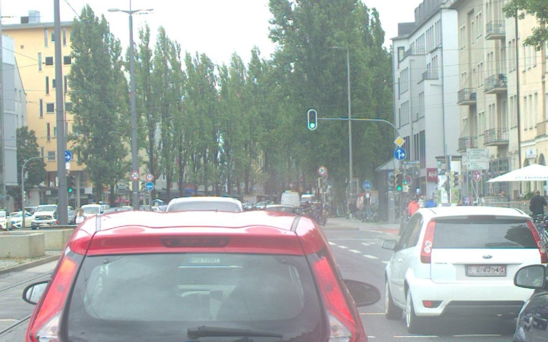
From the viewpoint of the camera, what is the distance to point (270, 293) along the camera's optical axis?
255 inches

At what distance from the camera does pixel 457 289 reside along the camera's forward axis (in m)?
17.8

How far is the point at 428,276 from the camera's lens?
59.7 ft

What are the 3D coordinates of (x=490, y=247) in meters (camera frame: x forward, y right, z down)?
(17.78, 2.35, 0.82)

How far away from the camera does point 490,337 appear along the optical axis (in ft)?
59.8

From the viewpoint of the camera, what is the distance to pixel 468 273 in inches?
703

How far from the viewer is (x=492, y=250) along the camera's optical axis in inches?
703

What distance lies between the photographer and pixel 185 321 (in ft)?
21.4

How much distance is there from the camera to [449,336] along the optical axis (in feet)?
59.8

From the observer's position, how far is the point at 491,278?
1771 cm
